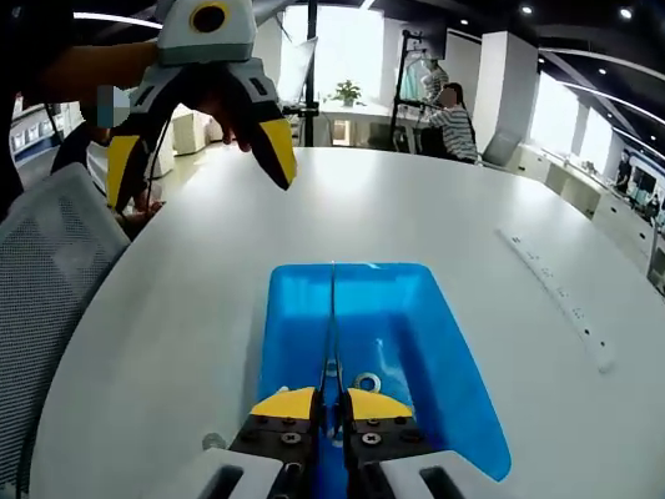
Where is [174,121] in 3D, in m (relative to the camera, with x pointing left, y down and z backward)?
(2.334, -1.958, -3.071)

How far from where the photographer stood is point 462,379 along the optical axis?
0.131 metres

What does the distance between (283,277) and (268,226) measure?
0.170 meters

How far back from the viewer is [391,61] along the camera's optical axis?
315.6cm

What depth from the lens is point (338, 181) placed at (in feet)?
1.616

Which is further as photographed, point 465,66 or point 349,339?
point 465,66

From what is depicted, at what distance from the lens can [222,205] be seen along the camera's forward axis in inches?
15.47

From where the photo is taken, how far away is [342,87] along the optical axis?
269.8cm

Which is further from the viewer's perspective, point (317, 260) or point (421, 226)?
point (421, 226)

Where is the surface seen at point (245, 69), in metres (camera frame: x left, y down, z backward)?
(0.068, -0.143, -0.164)

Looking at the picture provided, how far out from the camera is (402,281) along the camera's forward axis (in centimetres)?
20.5

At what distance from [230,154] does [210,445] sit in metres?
0.717

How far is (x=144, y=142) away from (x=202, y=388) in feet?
0.570

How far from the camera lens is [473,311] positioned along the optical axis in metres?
0.233

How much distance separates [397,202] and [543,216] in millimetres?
400

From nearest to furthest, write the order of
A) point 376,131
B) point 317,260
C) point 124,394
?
1. point 124,394
2. point 317,260
3. point 376,131

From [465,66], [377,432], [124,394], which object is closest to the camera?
[377,432]

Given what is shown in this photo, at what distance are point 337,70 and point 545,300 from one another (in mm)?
4028

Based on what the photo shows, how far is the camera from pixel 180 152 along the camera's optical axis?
134.14 inches

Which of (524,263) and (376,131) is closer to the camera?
(524,263)

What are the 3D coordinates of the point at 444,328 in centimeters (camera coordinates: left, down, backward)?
(-7.6, 5.2, -16.1)

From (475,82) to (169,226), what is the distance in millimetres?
4673

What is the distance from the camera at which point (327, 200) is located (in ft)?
1.375
